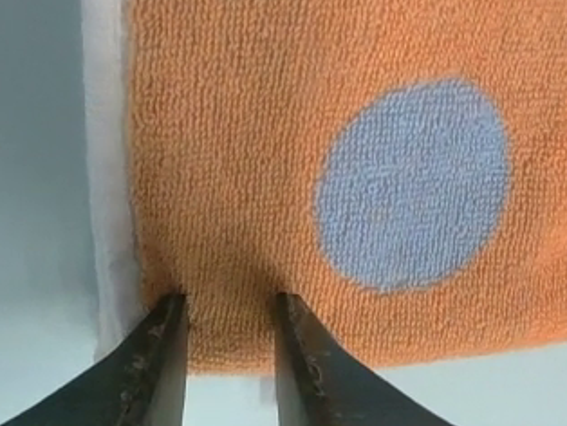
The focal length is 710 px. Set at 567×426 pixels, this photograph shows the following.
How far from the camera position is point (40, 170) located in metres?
0.123

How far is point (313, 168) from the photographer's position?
136 millimetres

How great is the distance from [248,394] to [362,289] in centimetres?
3.8

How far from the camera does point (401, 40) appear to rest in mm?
131

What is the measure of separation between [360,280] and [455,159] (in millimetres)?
32

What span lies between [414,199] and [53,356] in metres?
0.083

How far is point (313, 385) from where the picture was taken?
0.301 feet

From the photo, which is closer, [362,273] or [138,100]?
[138,100]

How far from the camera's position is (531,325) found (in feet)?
0.549

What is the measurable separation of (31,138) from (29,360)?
0.163ft

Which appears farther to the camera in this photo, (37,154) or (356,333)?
(356,333)

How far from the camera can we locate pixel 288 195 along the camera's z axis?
0.137 m

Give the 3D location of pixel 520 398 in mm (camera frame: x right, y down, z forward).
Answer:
(63, 49, 188)

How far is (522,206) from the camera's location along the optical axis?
5.93 inches

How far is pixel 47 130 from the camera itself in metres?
0.121

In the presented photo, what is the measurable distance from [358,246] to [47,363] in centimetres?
7.0

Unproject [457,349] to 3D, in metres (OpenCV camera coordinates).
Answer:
(0.040, 0.032, 0.166)

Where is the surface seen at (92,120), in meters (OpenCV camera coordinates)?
(-0.035, -0.017, 0.122)

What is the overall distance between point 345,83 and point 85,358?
0.079 metres

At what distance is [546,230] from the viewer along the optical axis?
154 mm
